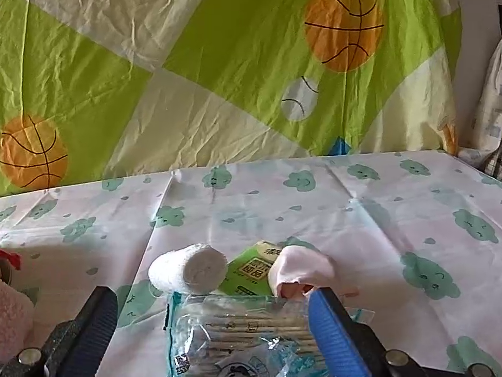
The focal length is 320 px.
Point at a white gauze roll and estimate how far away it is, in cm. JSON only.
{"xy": [197, 267], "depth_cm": 19.7}
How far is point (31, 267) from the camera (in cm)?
31.9
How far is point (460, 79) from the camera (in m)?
0.405
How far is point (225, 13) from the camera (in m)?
0.399
